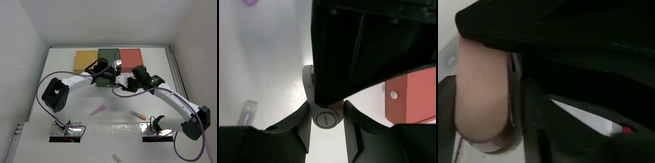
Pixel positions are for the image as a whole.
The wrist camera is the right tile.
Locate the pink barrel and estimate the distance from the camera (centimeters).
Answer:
(481, 101), 12.7 centimeters

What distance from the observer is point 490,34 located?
0.427 ft

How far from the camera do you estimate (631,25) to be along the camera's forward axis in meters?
0.121

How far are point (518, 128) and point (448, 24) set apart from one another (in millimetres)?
263

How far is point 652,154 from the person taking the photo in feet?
0.116

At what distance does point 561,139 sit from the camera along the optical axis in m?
0.080

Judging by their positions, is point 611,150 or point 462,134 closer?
point 611,150

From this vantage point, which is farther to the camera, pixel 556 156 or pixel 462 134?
pixel 462 134

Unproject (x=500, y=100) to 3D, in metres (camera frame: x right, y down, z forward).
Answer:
(-0.018, 0.007, 0.127)

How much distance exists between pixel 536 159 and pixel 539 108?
0.069 feet

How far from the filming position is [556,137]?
0.081m

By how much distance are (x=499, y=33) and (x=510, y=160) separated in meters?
0.364

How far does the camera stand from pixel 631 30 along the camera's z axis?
120mm

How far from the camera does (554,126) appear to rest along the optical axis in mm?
90

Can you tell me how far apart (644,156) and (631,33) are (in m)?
0.091

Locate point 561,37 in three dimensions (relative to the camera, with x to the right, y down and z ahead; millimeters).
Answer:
(6, -17, 123)

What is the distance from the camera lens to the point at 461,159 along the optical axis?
1.254 feet
